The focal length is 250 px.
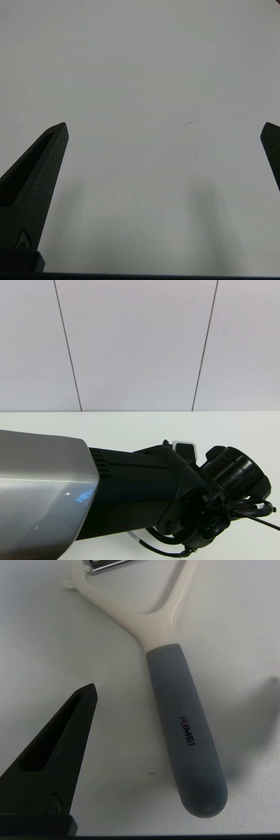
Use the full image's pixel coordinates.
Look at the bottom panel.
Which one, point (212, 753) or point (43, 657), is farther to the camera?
point (43, 657)

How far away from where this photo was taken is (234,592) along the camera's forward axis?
0.13 metres

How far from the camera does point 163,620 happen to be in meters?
0.12

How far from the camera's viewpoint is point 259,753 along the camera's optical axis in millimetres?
125

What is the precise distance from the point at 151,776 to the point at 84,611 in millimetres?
94

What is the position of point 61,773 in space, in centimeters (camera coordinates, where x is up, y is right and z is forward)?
(-2.3, -2.5, 8.3)

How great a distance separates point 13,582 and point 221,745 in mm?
139

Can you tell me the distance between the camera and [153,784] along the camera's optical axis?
133 millimetres

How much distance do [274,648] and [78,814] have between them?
0.448 ft

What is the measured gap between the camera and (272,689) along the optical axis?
0.12m

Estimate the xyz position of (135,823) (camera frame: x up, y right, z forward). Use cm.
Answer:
(-6.6, -0.2, 13.4)

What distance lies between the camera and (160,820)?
0.13 metres

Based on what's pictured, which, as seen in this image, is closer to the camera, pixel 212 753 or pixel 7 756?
pixel 212 753

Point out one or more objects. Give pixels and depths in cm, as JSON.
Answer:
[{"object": "peeler", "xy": [177, 715], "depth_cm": 11.3}]

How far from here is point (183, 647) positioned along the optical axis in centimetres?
13.0

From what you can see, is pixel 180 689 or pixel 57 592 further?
pixel 57 592

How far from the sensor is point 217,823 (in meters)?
0.13

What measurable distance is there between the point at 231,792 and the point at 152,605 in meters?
0.11
